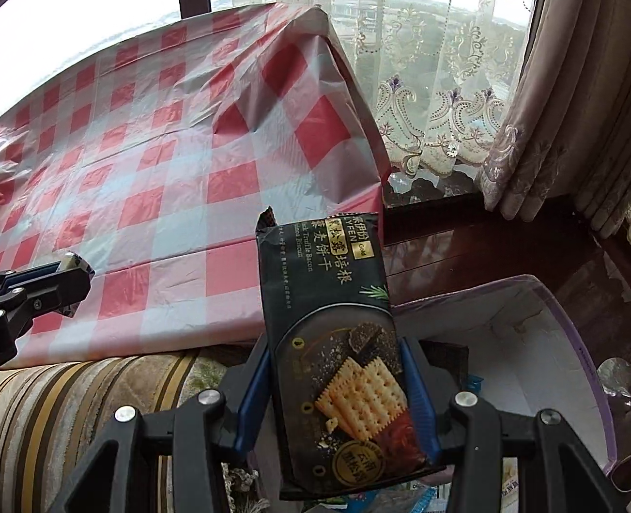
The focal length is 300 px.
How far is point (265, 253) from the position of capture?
13.2cm

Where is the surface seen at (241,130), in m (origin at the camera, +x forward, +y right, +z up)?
(0.351, -0.097, 0.161)

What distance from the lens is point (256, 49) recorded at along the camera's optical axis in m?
0.336

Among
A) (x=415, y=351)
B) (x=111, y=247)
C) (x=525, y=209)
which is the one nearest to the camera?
(x=415, y=351)

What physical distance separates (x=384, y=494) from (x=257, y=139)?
0.412 metres

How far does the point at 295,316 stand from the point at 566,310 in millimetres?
1328

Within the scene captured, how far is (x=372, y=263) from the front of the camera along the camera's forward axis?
0.421 ft

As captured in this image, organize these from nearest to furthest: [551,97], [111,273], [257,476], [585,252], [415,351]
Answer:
[415,351], [257,476], [111,273], [551,97], [585,252]

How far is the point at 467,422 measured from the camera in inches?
2.47

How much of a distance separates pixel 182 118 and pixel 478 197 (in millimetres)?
1086

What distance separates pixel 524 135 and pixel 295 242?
97.1 centimetres

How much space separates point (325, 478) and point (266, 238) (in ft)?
0.340

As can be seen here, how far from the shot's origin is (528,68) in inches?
24.24

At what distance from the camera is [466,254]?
1058 millimetres

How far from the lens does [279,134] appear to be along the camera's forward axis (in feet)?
1.036

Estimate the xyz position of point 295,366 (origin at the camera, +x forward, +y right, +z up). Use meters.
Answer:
(0.105, -0.008, -0.040)

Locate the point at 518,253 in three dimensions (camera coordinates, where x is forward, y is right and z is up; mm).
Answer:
(1053, 857, 18)

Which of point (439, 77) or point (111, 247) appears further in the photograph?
point (439, 77)

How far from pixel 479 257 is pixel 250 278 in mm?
1068

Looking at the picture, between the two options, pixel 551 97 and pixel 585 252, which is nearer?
pixel 551 97

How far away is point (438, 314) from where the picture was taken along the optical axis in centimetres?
27.0

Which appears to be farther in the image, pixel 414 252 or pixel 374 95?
pixel 414 252

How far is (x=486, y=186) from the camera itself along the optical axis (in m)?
0.981
